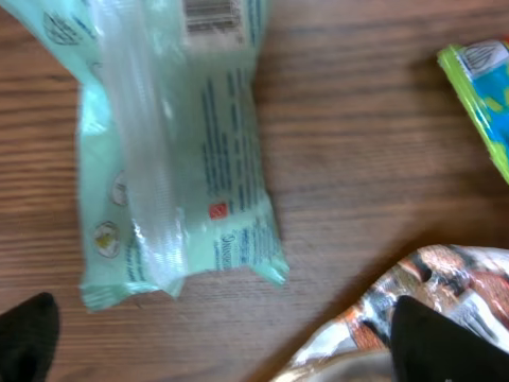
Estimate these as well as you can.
Question: Which half of the frame is the better place to drop a tool that must not touch the part of the candy bag near (x=159, y=56), left or right?
Answer: right

Question: Would the NumPy slice img[:, img.shape[1] // 2:] include the part of the candy bag near (x=159, y=56)?
Answer: no

